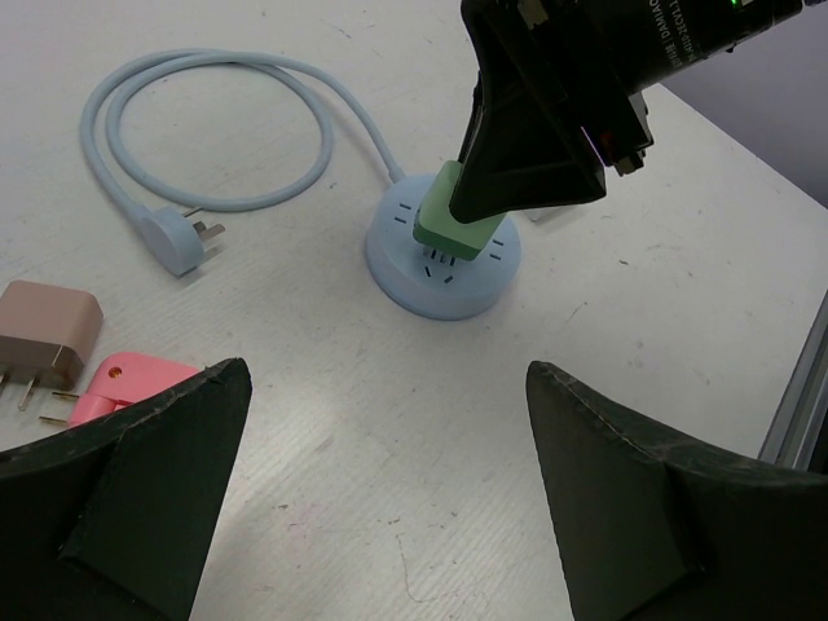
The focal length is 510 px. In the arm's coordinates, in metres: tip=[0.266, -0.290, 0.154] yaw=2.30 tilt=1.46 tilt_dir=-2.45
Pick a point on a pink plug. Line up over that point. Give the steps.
Pink plug: pixel (127, 378)
Going straight down, the gripper lands at: (321, 488)
Offset right in the image ≈ -0.101 m
Offset up in the image ≈ 0.040 m
Image right, in the arm's axes = (cos(yaw), sin(yaw)) = (cos(2.30), sin(2.30)) = (-0.666, 0.746)
Image up, in the arm's axes = (-sin(yaw), cos(yaw)) = (-0.746, -0.666)
Move = offset right * image right + offset up * image up = -0.101 * (-0.666, 0.746) + 0.040 * (-0.746, -0.666) = (0.037, -0.102) m
Goal = tip + move = (0.266, -0.290) + (0.037, -0.102) = (0.303, -0.392) m
Distance to move = sqrt(0.037^2 + (-0.102)^2) = 0.109 m
Lined up to begin with (within 0.02 m)? 0.109 >= 0.02, so no
